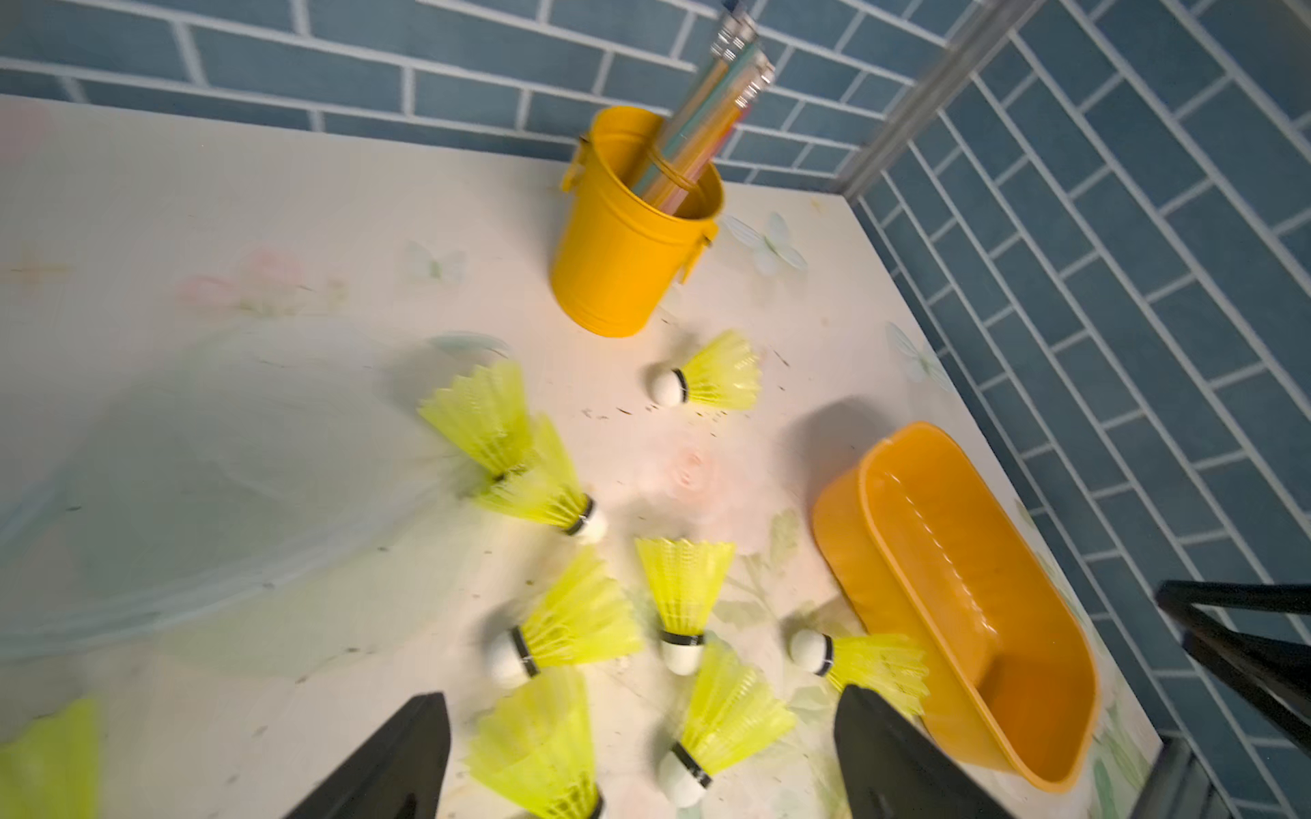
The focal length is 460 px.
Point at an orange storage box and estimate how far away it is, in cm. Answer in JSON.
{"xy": [939, 572], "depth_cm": 43.6}
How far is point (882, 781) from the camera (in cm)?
7.5
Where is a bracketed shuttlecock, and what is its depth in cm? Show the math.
Location: (530, 749)
Edge pixels: (466, 761), (592, 741)
Size in pixels = √((592 − 466)² + (761 − 741)²) = 128 px
True size ≈ 6.0 cm
Distance = focal length × true size ÷ size in pixels = 460 × 6.0 ÷ 128 = 21.6 cm
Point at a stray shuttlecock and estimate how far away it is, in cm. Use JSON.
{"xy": [580, 626], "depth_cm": 24.3}
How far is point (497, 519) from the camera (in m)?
0.28
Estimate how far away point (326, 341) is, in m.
0.28
